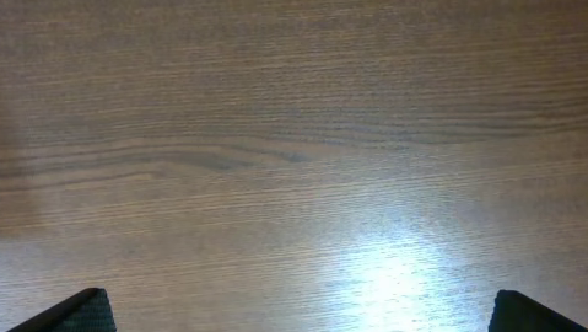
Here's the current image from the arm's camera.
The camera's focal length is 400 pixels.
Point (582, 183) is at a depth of 31 centimetres.
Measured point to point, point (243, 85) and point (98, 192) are 12 centimetres apart.
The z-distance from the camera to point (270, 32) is 26 centimetres.
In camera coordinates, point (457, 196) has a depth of 30 centimetres.
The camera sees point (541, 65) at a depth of 28 centimetres.
